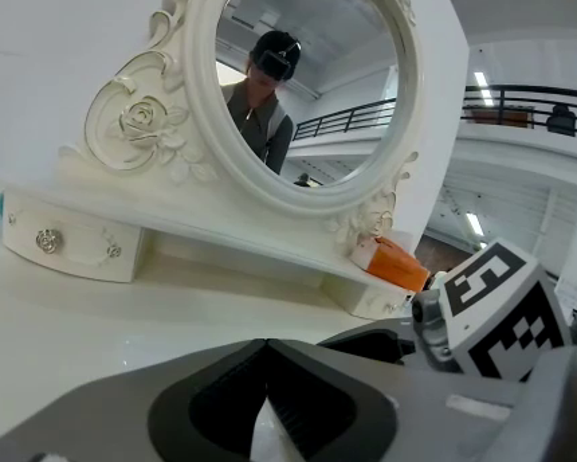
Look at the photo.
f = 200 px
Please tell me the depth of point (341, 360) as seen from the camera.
7.8 centimeters.

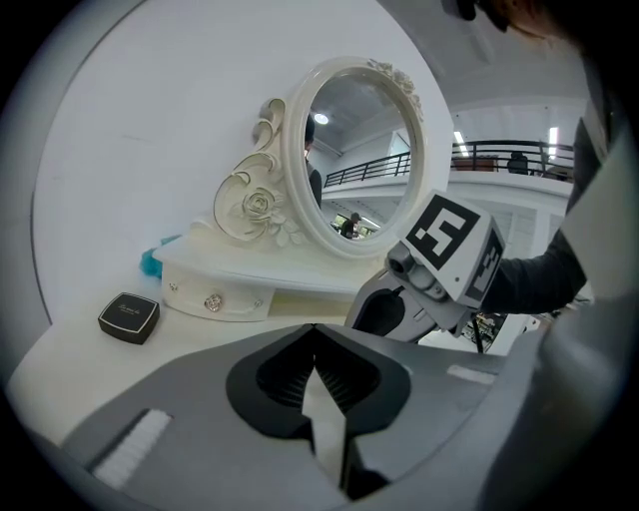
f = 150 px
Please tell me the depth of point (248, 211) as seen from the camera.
26.5 centimeters.

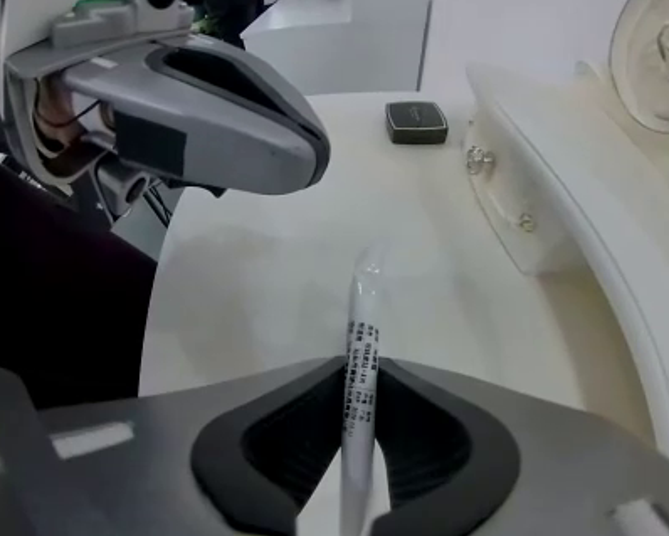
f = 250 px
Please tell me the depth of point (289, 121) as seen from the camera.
8.6 centimeters.

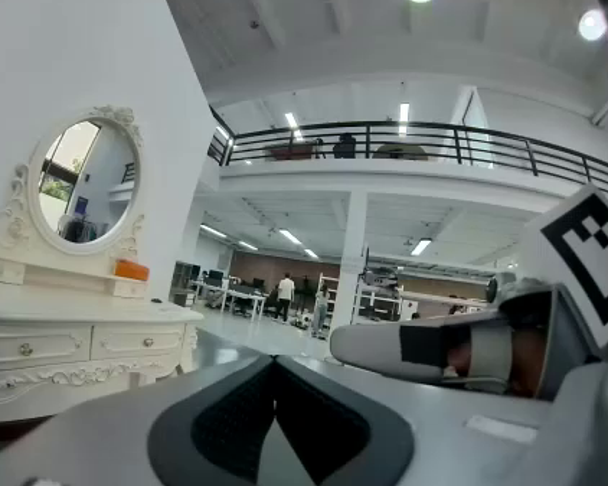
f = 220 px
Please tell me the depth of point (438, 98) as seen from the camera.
404.0 centimeters.

